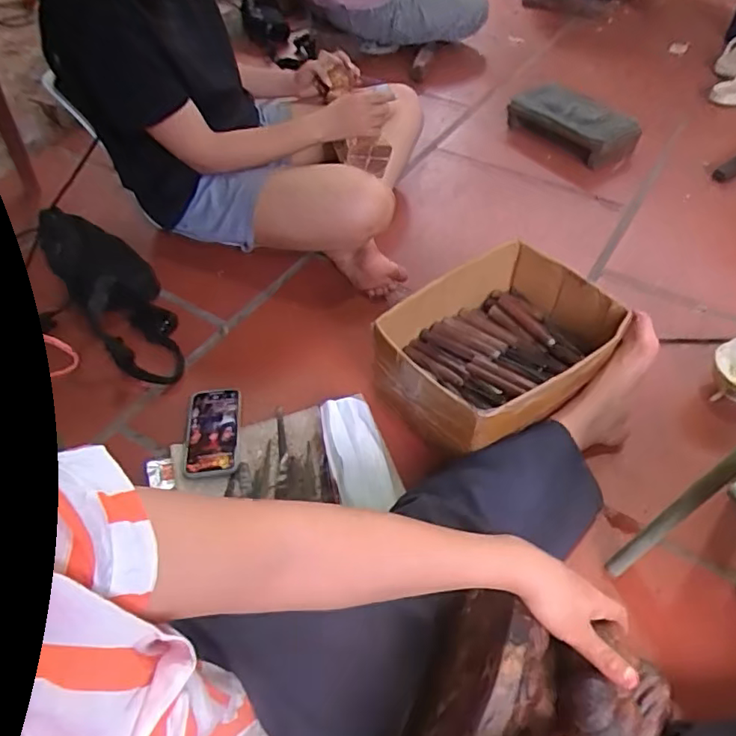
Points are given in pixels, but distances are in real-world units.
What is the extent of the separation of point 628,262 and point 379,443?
2.125 ft

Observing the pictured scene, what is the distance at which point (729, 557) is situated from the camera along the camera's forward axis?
28.84 inches

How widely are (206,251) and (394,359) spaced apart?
0.490 metres

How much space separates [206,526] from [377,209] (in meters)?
0.700

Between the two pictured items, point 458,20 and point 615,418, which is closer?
point 615,418

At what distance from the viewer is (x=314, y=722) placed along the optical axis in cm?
46.6

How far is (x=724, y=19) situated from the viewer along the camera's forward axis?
1.701 metres

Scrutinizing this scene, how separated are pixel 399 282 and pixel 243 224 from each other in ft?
0.957

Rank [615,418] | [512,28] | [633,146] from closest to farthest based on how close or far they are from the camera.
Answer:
[615,418], [633,146], [512,28]

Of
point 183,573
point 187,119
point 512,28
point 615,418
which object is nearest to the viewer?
point 183,573

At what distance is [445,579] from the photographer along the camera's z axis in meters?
0.436

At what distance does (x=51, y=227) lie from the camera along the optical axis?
99.5 centimetres

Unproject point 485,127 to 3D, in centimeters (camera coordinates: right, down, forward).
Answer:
(29.0, -59.6, 143.2)

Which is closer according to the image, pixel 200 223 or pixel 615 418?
pixel 615 418

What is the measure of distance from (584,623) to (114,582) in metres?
0.363

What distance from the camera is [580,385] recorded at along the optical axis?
0.812 meters

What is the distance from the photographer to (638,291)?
1.076 m

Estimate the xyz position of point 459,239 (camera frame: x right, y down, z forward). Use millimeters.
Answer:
(194, -272, 1225)

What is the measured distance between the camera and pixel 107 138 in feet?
3.194

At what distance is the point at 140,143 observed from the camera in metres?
0.967

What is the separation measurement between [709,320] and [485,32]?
1.143 metres

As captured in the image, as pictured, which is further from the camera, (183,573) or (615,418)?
(615,418)

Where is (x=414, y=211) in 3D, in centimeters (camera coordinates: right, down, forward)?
(9.6, -32.8, 120.9)
